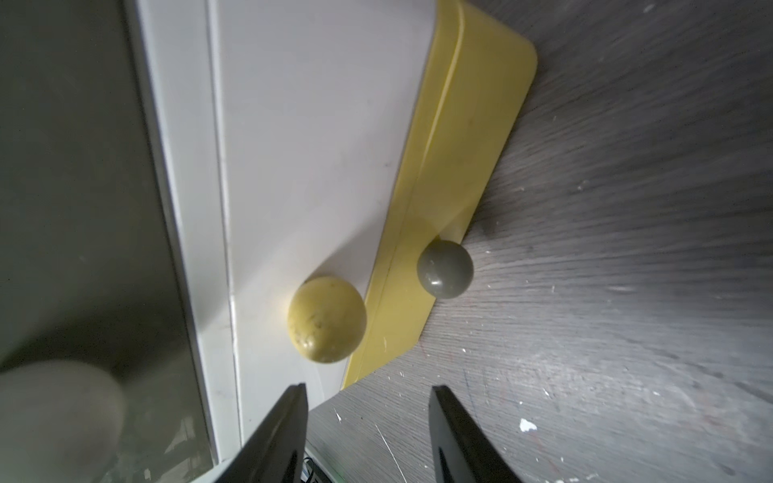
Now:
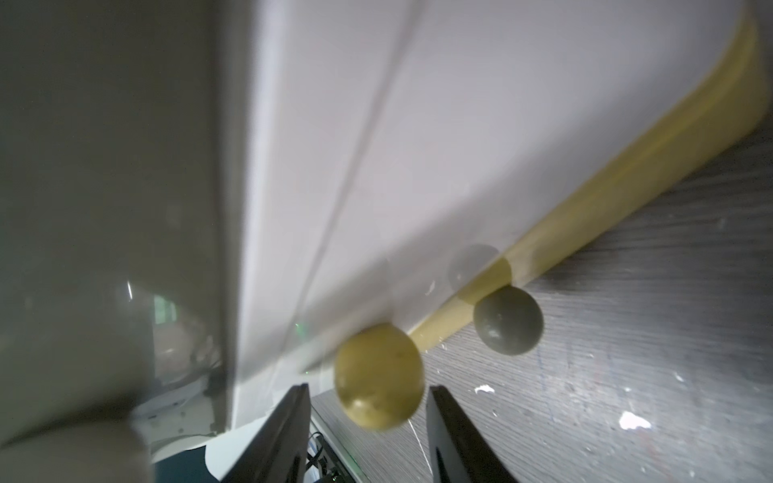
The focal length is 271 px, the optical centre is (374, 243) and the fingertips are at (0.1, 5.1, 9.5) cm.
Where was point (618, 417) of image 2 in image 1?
[518, 423]
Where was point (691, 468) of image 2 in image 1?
[561, 455]
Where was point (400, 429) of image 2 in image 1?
[376, 446]
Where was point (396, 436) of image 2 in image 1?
[374, 452]
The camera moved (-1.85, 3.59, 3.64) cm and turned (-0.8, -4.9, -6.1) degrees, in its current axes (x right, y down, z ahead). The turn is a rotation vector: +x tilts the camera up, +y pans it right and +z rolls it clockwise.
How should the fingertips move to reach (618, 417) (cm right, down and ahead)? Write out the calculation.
In image 1: (518, 423)
Lens distortion: small
Without the rotation = (518, 423) rotated by (0.8, 4.9, 6.1) degrees = (527, 442)
Disparity in x = 527 - 618 = -91 px
Pixels from centre = 527 - 374 = 153 px
Depth = (focal length * move right - pixels from centre * move ahead) / disparity = (271 * (-1.85) - 153 * 3.64) / (-91) = (-501.35 - 556.92) / (-91) = -1058.27 / (-91) = 11.6 cm
Right of the camera ≈ 10.5 cm
Down from the camera ≈ 7.0 cm
From the fingertips = (right, down, depth) - fingertips = (10.5, 7.0, 11.6) - (0.1, 5.1, 9.5) = (10.4, 1.9, 2.1) cm
Between the fingers? no
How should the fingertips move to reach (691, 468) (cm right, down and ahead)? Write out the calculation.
In image 1: (561, 455)
Lens distortion: small
Without the rotation = (561, 455) rotated by (0.8, 4.9, 6.1) degrees = (569, 483)
Disparity in x = 569 - 691 = -122 px
Pixels from centre = 569 - 374 = 195 px
Depth = (focal length * move right - pixels from centre * move ahead) / disparity = (271 * (-1.85) - 195 * 3.64) / (-122) = (-501.35 - 709.8) / (-122) = -1211.15 / (-122) = 9.9 cm
Right of the camera ≈ 11.7 cm
Down from the camera ≈ 7.7 cm
From the fingertips = (right, down, depth) - fingertips = (11.7, 7.7, 9.9) - (0.1, 5.1, 9.5) = (11.6, 2.6, 0.4) cm
Between the fingers? no
